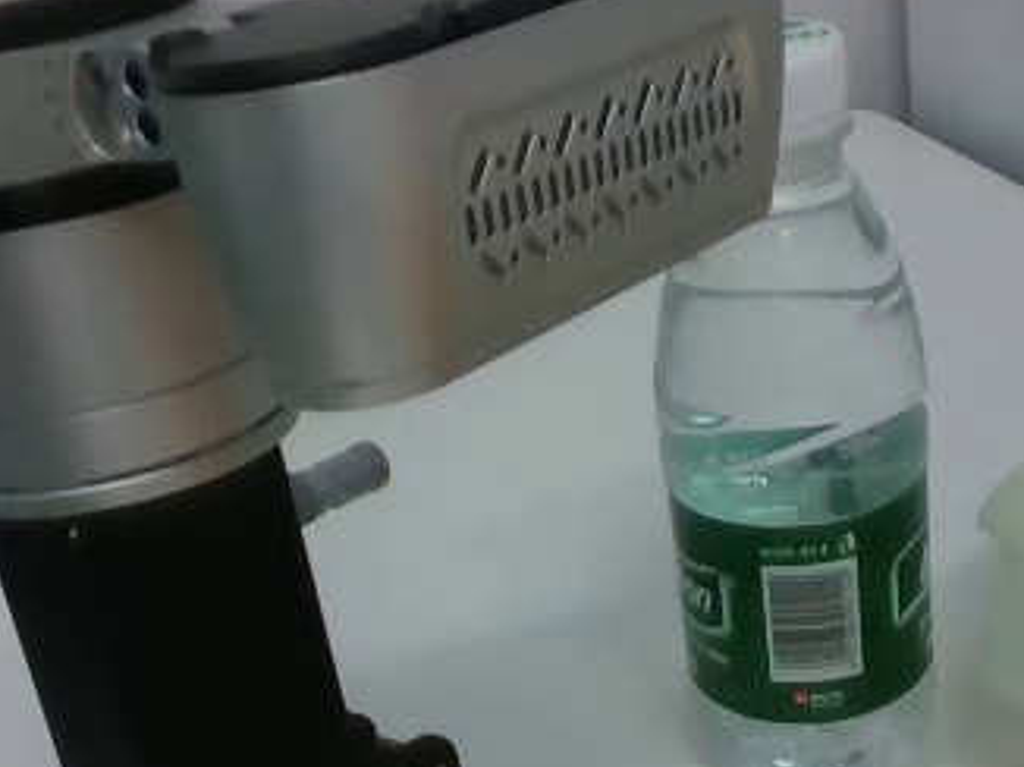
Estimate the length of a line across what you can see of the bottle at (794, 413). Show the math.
True span ≈ 5.9 cm
Edges: (658, 417), (928, 410)
Span in pixels = √((928 − 658)² + (417 − 410)²) = 270 px
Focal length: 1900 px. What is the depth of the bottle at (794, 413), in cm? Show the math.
Depth = focal length × true span ÷ span in pixels = 1900 × 5.9 ÷ 270 = 41.5 cm
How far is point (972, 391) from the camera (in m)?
0.635
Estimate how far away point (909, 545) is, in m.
0.429
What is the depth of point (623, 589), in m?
0.556
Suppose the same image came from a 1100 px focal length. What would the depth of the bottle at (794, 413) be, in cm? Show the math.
Depth = focal length × true span ÷ span in pixels = 1100 × 5.9 ÷ 270 = 24.0 cm
